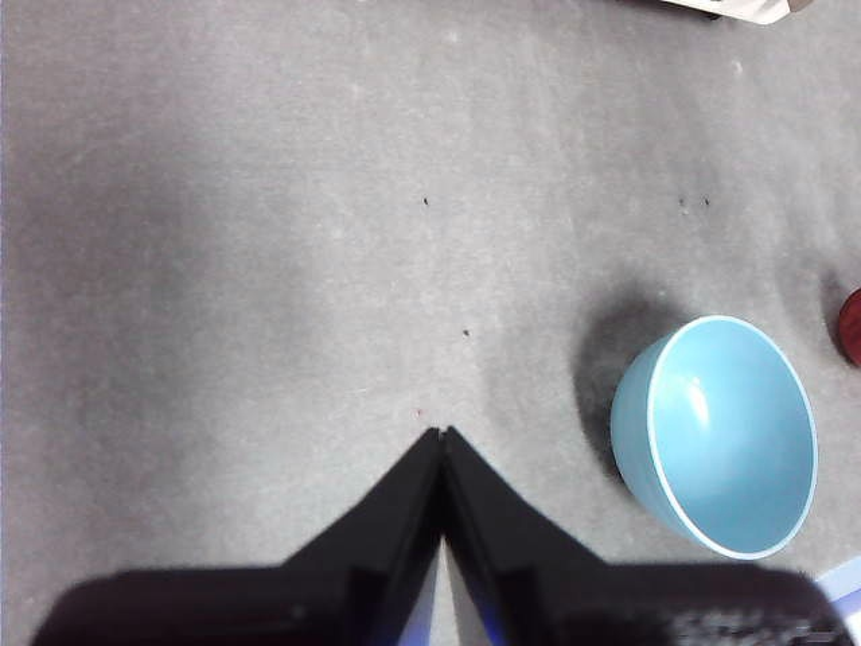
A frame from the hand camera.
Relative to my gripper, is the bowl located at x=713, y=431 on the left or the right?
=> right
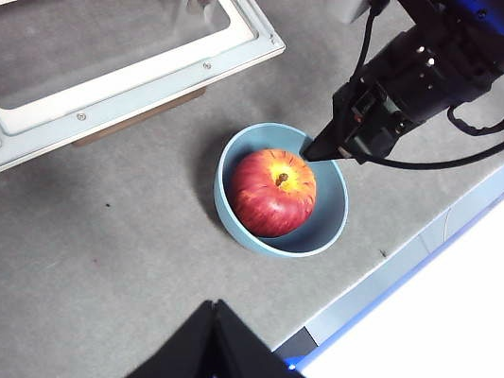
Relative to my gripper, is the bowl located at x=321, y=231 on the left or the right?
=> right
